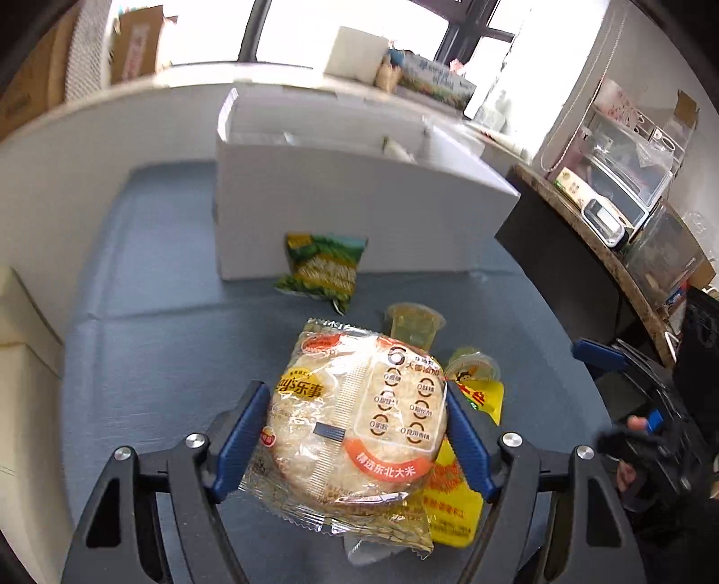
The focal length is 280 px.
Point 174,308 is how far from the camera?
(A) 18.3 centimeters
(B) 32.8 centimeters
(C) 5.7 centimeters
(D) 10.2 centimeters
A
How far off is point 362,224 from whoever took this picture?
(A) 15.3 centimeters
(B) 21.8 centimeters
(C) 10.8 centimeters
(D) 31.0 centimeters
B
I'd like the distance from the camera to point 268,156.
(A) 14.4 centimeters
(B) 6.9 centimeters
A
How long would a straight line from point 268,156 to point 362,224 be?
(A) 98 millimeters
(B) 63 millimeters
A
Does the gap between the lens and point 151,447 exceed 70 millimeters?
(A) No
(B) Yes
B
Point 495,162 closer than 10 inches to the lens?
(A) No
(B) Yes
A
